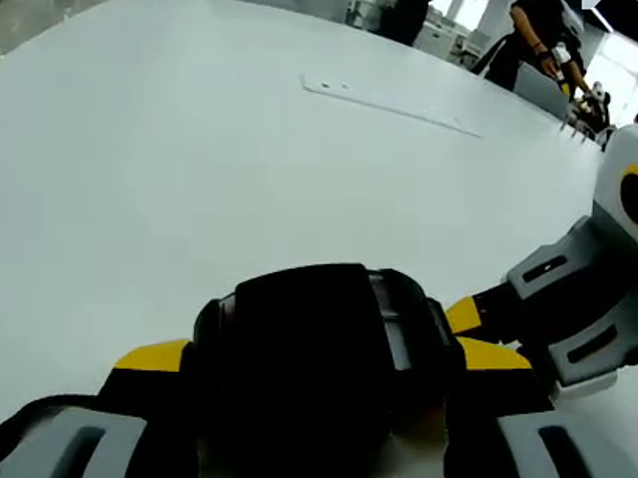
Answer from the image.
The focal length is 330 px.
<question>Depth estimate for the black case at column 313, row 360, please. Measure in centimetres. Leave out the unit.</question>
<answer>7.5</answer>
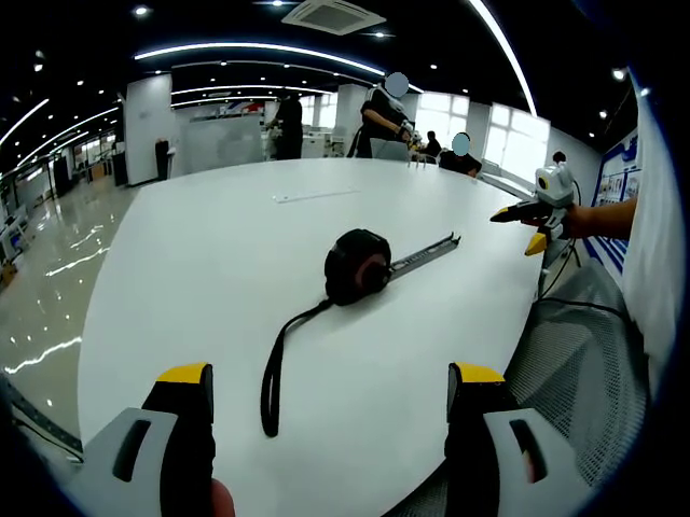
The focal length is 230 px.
<question>Depth estimate for the case at column 358, row 266, please. Measure in centimetres. Leave out the unit.</question>
<answer>25.0</answer>
